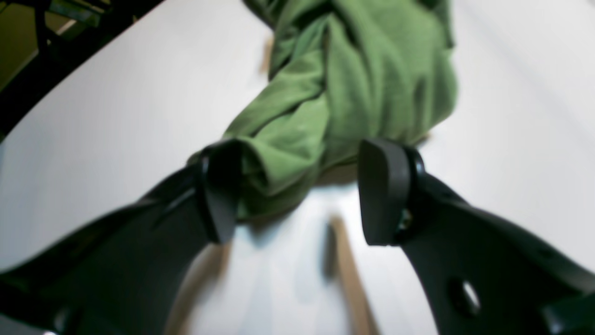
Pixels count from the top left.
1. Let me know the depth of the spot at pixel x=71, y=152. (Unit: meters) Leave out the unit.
0.178
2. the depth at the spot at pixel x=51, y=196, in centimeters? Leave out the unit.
16.6
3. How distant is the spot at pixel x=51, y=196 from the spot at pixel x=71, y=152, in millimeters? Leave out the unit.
33
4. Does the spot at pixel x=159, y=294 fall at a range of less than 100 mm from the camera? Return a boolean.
True
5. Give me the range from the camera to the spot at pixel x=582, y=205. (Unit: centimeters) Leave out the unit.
15.3
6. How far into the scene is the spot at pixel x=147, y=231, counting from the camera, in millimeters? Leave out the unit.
63
